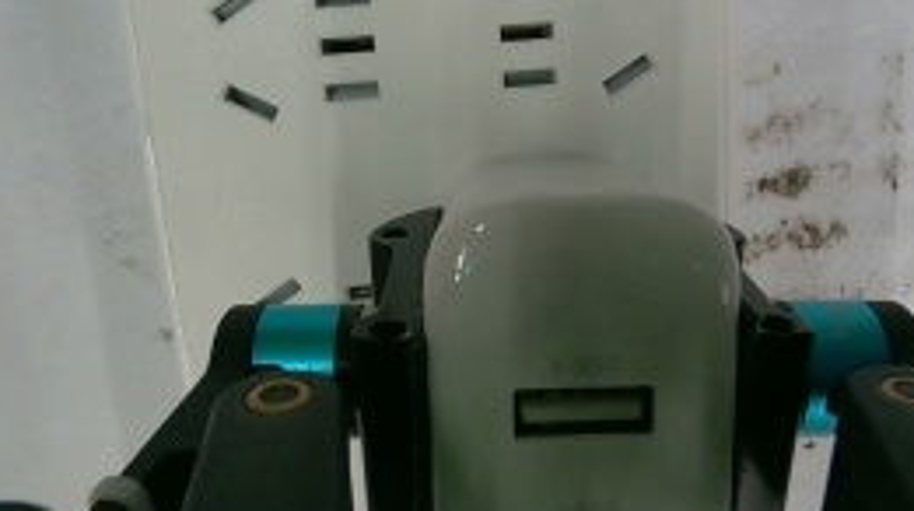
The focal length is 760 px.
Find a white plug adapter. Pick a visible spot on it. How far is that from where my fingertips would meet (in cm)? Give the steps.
Where the fingertips would meet: at (535, 320), depth ≈ 11.2 cm
White plug adapter: at (583, 267), depth ≈ 7.9 cm
Ahead = object depth - fingertip depth = 7.9 - 11.2 = -3.3 cm
Right of the fingertips ≈ 0.2 cm
Down from the fingertips ≈ -0.7 cm
Total distance = √(ahead² + right² + down²) = √((-3.3)² + 0.2² + (-0.7)²) = 3.4 cm
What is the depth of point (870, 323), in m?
0.088
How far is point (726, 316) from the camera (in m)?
0.080
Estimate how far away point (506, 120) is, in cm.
11.0
